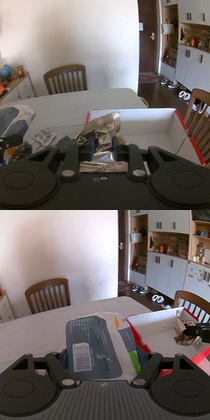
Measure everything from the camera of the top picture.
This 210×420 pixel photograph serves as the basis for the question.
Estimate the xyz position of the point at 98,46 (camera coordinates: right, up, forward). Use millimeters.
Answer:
(-59, 602, 1129)

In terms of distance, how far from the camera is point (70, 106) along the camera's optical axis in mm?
574

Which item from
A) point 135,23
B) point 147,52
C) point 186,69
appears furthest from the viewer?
point 147,52

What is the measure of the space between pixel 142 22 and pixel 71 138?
116.11 inches

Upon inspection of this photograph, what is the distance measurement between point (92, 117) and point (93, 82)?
1.04 m

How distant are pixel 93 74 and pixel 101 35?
43.1cm

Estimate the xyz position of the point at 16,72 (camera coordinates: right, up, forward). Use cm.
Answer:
(-104.9, 40.4, 111.4)

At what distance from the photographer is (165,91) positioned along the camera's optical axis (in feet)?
7.20

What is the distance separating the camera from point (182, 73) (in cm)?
195.9

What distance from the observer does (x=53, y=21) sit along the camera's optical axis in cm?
90.8

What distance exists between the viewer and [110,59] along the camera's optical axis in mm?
1220

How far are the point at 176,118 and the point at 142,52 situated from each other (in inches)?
111.16

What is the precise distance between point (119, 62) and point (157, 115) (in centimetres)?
102.6

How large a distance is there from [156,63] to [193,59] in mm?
1279

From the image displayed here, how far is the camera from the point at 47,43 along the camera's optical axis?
1028mm

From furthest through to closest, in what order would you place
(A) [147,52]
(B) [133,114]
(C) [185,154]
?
1. (A) [147,52]
2. (B) [133,114]
3. (C) [185,154]

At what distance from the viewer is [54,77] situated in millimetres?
1173

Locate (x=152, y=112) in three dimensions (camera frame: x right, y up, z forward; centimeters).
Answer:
(14.4, -2.3, 34.4)

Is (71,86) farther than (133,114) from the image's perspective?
Yes

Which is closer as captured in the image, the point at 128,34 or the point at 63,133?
the point at 63,133

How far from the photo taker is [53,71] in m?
1.11

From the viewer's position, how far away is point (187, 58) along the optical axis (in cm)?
170.6

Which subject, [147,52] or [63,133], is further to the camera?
[147,52]
